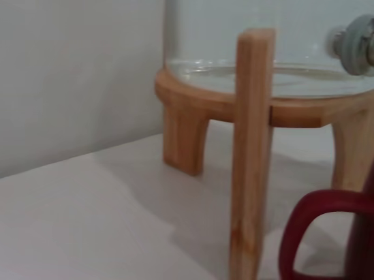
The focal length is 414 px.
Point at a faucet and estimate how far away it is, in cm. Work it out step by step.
Location: (355, 45)
Opposite edges: (353, 20), (353, 75)
Size in the image = 75 - 20 = 55 px
Physical size ~ 3.0 cm
Depth = focal length * physical size / size in the image = 414 * 3.0 / 55 = 22.6 cm
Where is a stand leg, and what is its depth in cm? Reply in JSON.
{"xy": [251, 150], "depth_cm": 21.1}
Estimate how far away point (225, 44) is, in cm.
26.1
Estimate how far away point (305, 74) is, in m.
0.249
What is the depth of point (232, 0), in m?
0.246
